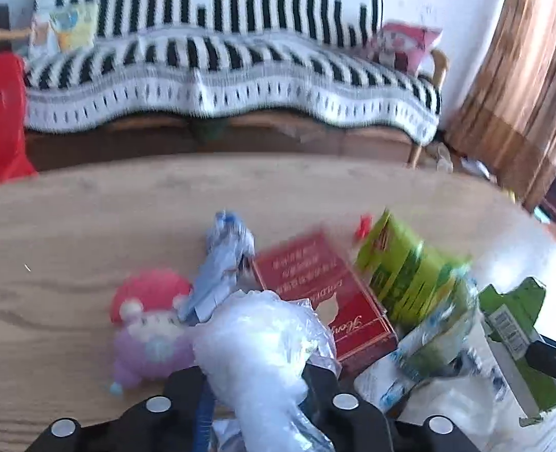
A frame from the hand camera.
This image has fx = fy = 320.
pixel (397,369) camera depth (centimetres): 17.4
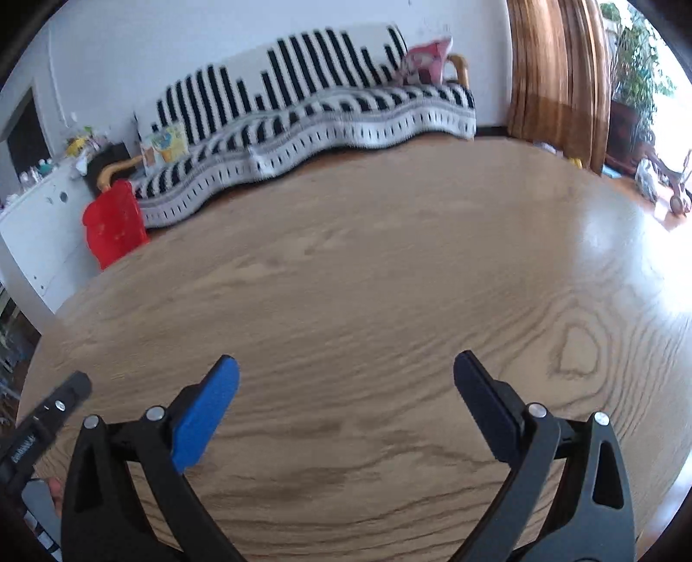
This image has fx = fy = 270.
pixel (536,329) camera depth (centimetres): 13.5
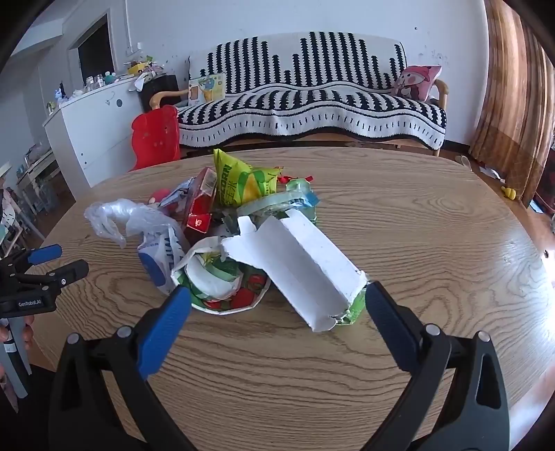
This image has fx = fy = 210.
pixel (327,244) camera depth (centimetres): 16.4
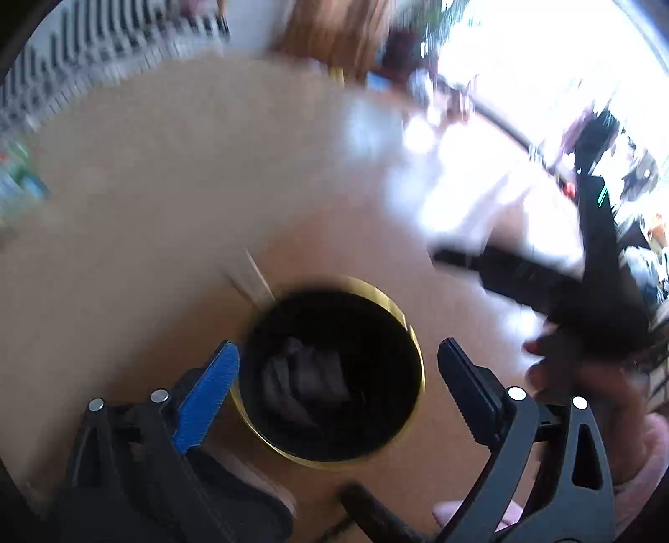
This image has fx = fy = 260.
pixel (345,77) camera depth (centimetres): 151.7
